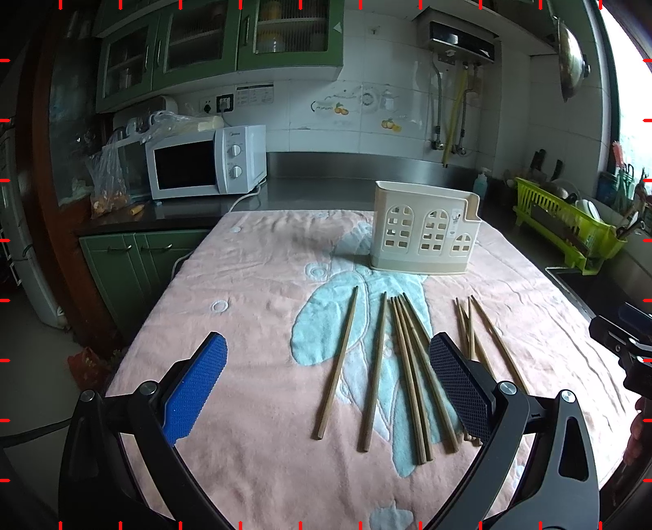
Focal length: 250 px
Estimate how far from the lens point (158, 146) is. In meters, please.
0.701
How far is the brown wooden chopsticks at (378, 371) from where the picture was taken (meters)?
0.249
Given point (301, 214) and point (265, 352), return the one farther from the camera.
point (301, 214)
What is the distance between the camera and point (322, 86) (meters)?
0.931
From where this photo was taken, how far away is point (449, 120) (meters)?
0.997
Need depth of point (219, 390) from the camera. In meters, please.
0.220
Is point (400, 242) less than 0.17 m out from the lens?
No
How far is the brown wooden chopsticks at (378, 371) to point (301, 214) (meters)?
0.481
